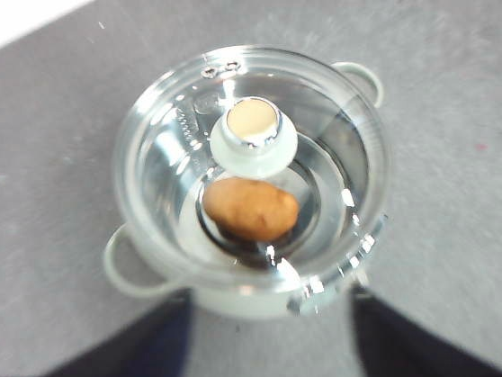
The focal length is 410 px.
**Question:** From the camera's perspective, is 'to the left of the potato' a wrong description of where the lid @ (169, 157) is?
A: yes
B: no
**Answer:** B

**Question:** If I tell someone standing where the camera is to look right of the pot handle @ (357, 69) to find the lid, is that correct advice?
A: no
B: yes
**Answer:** A

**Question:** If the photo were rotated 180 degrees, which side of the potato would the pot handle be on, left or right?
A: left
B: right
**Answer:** A

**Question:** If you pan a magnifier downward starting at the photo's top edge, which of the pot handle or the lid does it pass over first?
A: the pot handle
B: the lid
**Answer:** A

